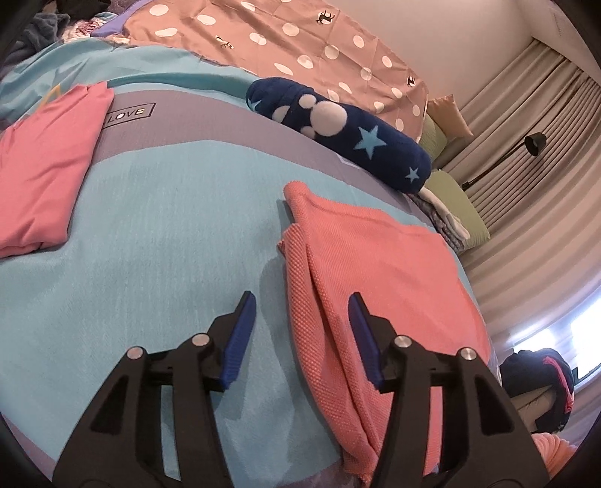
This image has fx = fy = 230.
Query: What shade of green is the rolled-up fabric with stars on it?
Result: The rolled-up fabric with stars is navy blue, not green.
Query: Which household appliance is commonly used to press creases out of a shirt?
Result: An iron
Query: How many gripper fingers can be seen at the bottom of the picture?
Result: Two fingers
Query: depth of the coral knit garment seen at (376, 270) relative to the surface at (276, 320), how much more
Give it in millimeters.
Result: ~63 mm.
Query: At what distance from the camera does the surface at (282, 419) appear? Give it in millimeters.
Result: ~89 mm.
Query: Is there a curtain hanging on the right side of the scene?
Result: Yes, there is.
